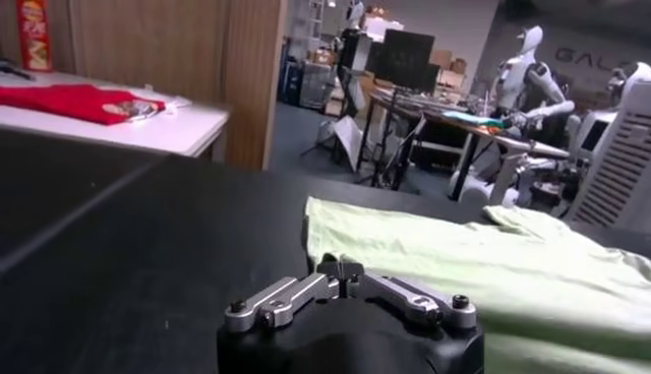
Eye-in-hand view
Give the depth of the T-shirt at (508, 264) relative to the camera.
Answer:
1.4 feet
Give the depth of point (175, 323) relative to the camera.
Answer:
0.8 feet
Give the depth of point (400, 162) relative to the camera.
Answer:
7.7 feet
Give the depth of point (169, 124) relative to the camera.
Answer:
2.5 feet
